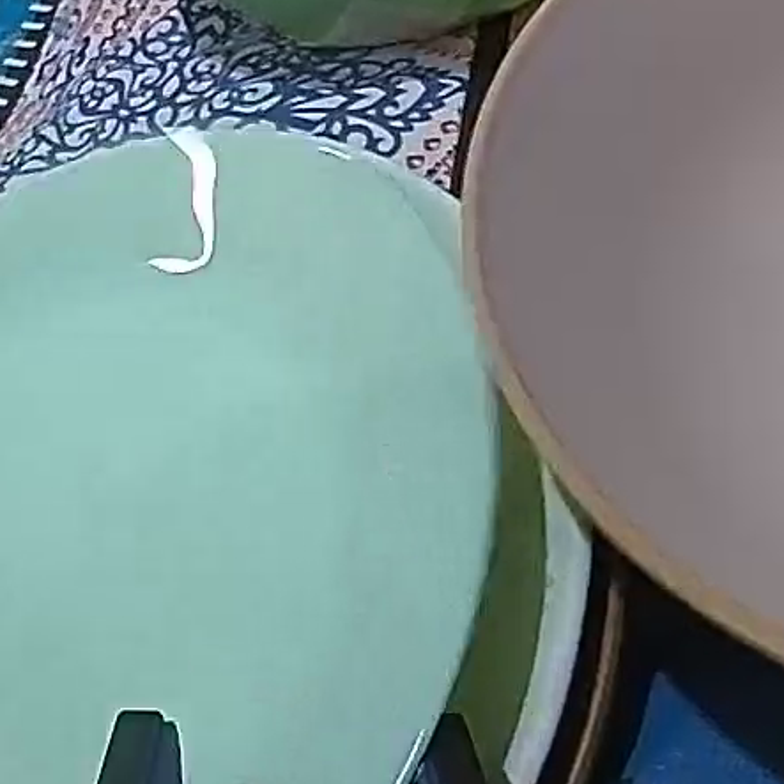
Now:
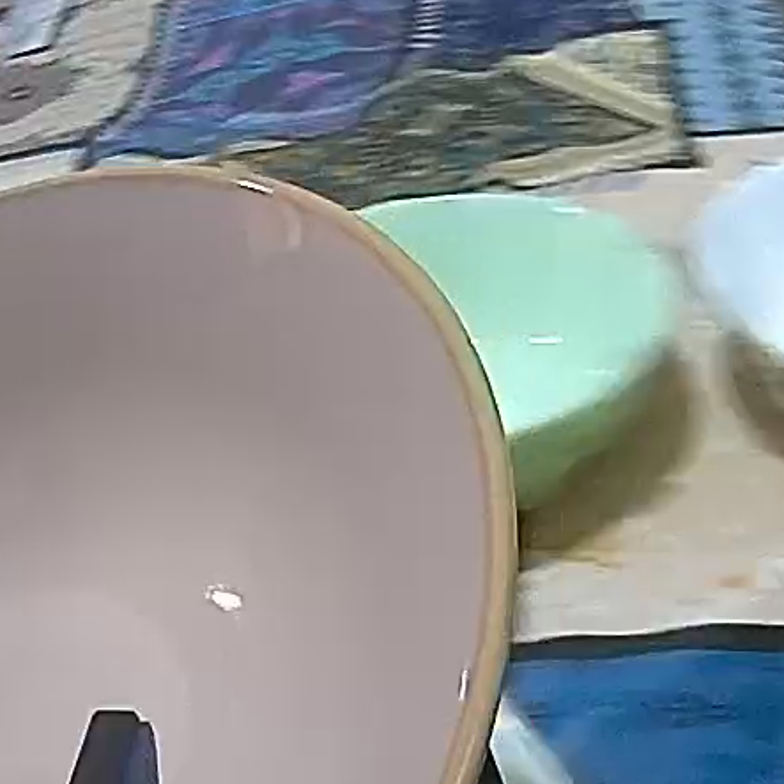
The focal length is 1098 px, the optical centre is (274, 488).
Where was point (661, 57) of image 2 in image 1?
out of view
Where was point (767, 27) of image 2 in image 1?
out of view
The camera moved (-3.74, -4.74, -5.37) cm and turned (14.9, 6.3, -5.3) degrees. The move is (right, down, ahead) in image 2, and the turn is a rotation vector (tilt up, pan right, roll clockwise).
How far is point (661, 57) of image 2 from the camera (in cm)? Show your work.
Same point in image 1: out of view, so can't triangulate
Depth: about 48.7 cm
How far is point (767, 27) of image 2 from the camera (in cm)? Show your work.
Same point in image 1: out of view, so can't triangulate
Depth: about 47.5 cm
